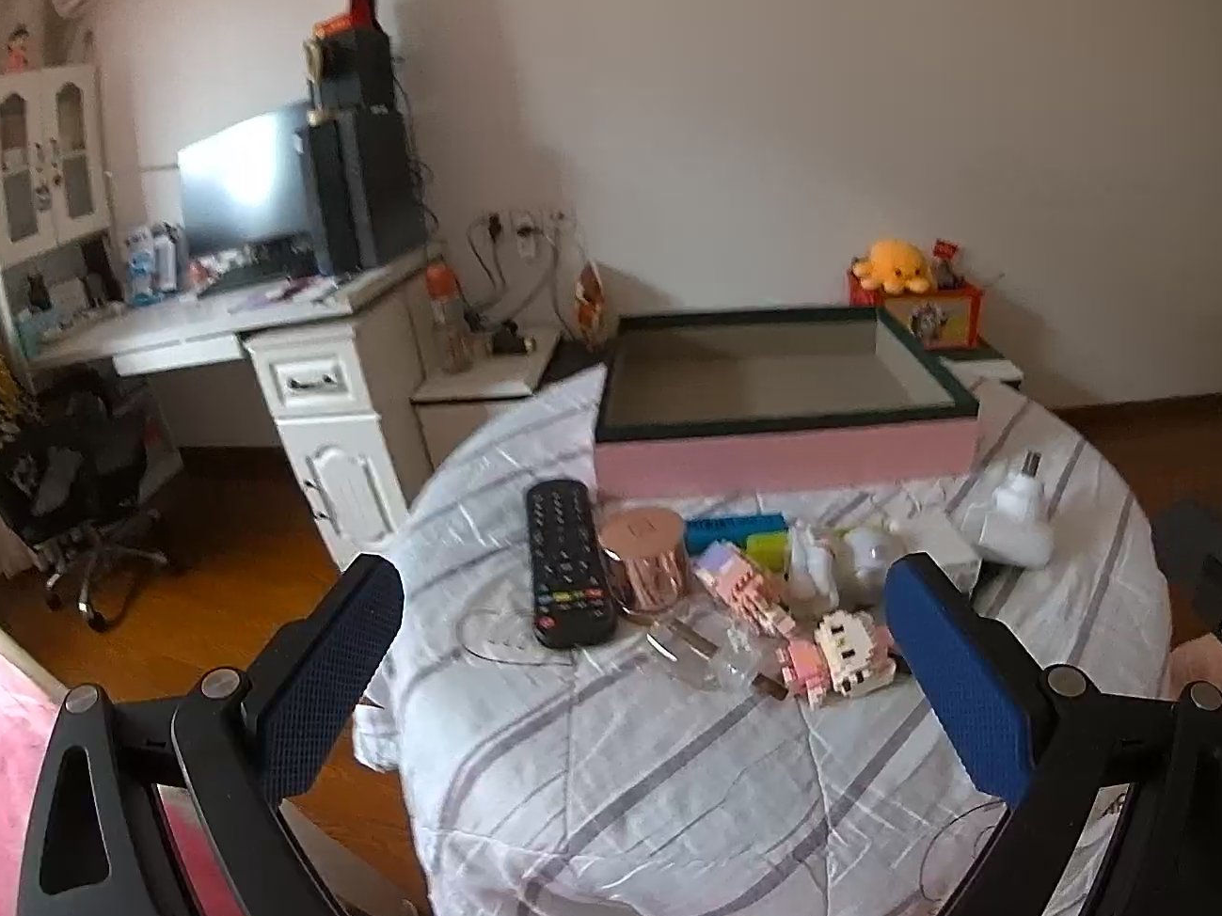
Q: Taking image rows numbered from the bottom, is the row of the orange plush minus the row of the white plug adapter negative or positive?
A: Positive.
Q: Suppose the black remote slid a tiny bit right within the picture. Would its on-screen distance from the orange plush grow?
A: No.
Q: To get the orange plush sharp after focusing on the black remote, would the focus have to move farther out?
A: Yes.
Q: Reading the photo as a north-up map, which of the white plug adapter or the orange plush would you reach first when walking in from its northern edge?
A: The orange plush.
Q: Comparing closeness to the camera, which of these claims is accurate: the white plug adapter is nearer or the orange plush is nearer?
A: The white plug adapter is nearer.
Q: Does the orange plush sit sideways between the black remote and the image's right edge?
A: Yes.
